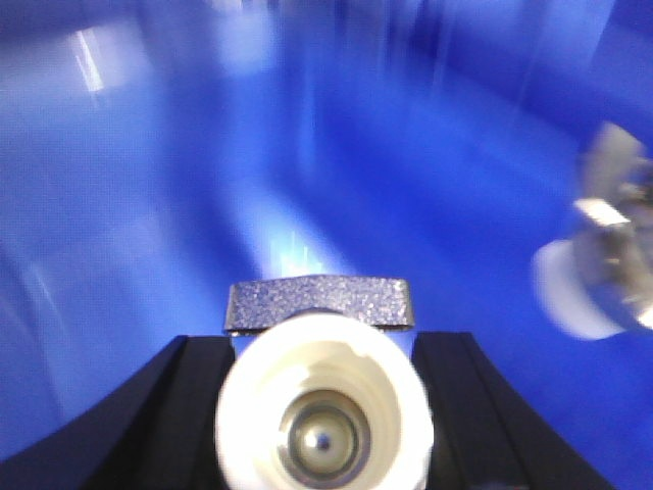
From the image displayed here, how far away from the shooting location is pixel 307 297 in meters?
0.104

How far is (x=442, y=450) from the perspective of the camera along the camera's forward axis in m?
0.080

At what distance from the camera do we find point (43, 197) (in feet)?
1.208

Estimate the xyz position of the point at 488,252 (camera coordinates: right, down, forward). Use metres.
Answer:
(0.121, 0.021, 0.355)

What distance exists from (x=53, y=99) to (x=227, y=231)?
16.6 cm

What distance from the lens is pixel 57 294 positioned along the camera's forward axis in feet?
1.289

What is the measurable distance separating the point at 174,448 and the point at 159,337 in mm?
307

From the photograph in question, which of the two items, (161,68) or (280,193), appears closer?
(161,68)

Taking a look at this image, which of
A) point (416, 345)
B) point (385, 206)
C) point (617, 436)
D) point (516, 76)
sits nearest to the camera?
point (416, 345)

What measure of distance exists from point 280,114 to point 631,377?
32.3cm

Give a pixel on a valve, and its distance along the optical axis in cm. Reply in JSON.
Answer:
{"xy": [323, 413], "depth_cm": 10.0}

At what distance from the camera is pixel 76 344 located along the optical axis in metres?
0.369

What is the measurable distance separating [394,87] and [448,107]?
0.165 ft

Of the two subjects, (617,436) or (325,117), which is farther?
(325,117)

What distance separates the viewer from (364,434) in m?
0.096

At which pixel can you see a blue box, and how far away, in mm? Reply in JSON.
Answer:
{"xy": [153, 203], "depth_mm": 429}

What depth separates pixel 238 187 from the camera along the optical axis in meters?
0.460

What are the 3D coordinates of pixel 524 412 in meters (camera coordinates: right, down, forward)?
(0.034, 0.031, 0.082)

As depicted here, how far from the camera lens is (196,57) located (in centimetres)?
38.5
